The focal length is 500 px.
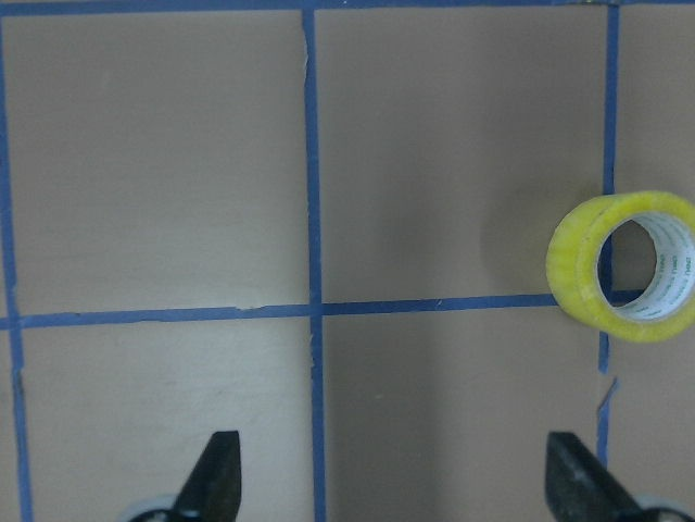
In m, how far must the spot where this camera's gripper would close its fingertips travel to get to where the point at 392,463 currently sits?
0.286

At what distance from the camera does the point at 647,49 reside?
404 mm

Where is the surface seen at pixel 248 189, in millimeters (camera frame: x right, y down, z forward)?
(-81, -58, 400)

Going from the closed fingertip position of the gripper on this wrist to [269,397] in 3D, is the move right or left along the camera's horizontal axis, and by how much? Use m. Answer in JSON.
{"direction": "left", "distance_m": 0.079}

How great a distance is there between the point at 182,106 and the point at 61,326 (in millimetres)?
201

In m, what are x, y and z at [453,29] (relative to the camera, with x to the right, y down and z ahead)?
(0.081, -0.184, 0.396)

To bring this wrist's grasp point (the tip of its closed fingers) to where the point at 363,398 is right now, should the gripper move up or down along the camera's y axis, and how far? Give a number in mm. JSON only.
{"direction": "down", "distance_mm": 55}

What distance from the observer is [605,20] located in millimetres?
400

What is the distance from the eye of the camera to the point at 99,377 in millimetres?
408

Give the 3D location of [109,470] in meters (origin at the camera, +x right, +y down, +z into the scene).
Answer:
(-0.198, 0.170, 0.414)

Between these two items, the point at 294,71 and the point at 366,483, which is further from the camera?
the point at 366,483

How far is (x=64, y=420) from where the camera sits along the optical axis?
0.409 meters

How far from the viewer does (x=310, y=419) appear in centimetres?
41.7

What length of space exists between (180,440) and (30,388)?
0.127m

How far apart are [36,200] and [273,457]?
279 millimetres

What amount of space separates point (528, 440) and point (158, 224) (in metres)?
0.354

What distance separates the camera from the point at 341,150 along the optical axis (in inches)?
15.78

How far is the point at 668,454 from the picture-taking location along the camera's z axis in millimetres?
433

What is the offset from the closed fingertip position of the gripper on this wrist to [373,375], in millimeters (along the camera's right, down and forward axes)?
(6, 36, 257)

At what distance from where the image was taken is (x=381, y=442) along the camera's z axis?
0.421 metres

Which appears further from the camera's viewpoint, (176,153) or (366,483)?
(366,483)

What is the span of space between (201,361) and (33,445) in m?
0.154

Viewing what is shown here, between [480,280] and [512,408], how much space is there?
112mm

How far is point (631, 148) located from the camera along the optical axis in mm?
410
